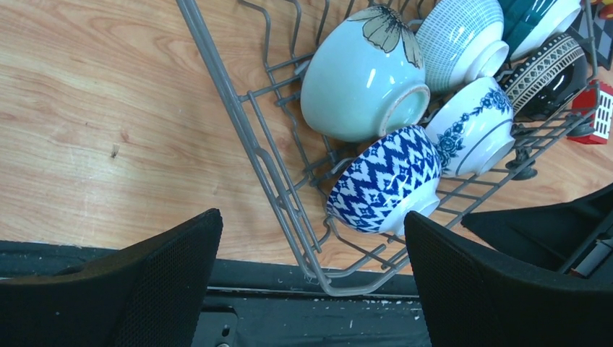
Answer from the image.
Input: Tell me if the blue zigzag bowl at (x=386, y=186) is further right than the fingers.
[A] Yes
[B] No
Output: [A]
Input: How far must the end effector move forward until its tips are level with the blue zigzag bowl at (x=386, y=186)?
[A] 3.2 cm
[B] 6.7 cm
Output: [B]
